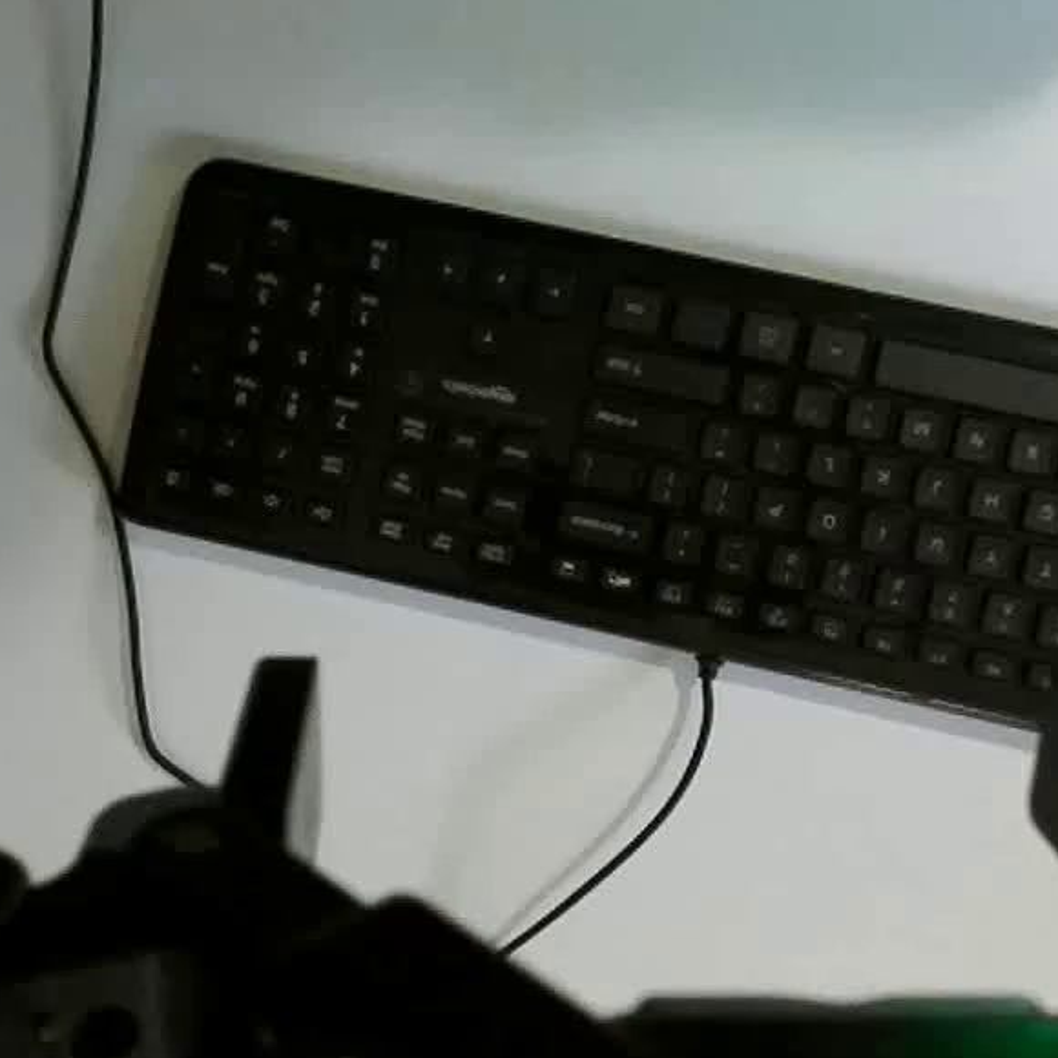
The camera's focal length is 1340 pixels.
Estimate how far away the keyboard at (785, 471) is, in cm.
47.4
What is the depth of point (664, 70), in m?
0.480
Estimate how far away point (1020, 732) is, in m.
0.491
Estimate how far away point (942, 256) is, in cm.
47.6
